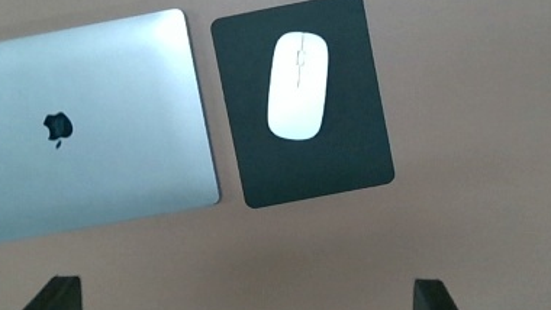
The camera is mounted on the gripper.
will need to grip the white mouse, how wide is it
5.9 cm
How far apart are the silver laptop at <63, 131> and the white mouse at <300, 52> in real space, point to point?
26.5 cm
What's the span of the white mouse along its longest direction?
11.4 cm
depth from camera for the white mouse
58.6 cm
